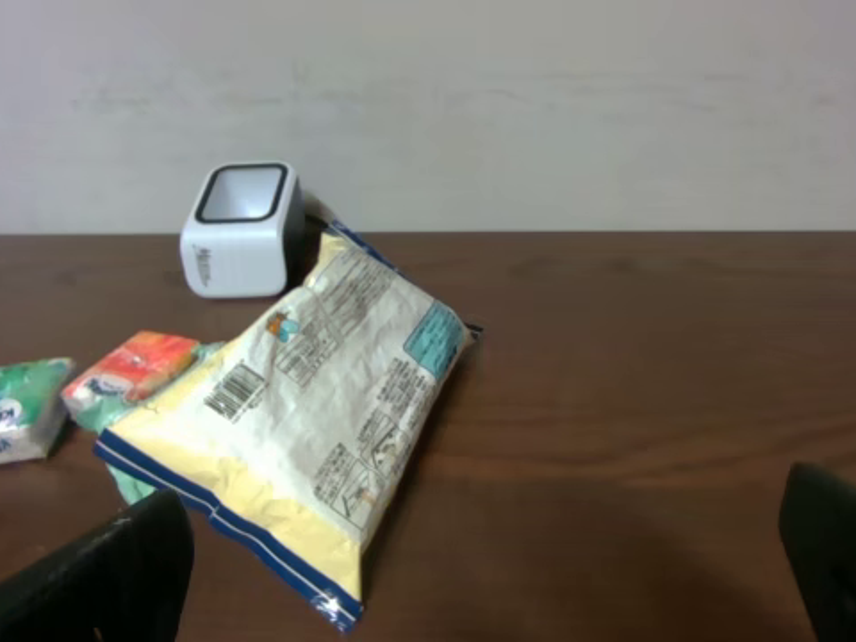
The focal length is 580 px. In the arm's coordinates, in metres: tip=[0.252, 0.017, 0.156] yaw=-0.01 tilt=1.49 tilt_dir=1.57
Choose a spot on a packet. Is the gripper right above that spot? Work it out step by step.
Packet: pixel (275, 436)
Spot straight below the gripper: below the picture
Error right in the picture ≈ -0.090 m
Error up in the picture ≈ 0.131 m
Picture right, in the arm's axes = (cos(yaw), sin(yaw)) = (cos(-0.01), sin(-0.01)) = (1.000, -0.010)
Picture up, in the arm's axes = (-sin(yaw), cos(yaw)) = (0.010, 1.000)
Move = error right * picture right + error up * picture up = -0.090 * (1.000, -0.010) + 0.131 * (0.010, 1.000) = (-0.089, 0.132) m
Target = tip + move = (0.252, 0.017) + (-0.089, 0.132) = (0.163, 0.149) m
Distance to move = sqrt((-0.089)^2 + 0.132^2) = 0.159 m
Lined up (within 0.02 m)? 0.159 >= 0.02, so no
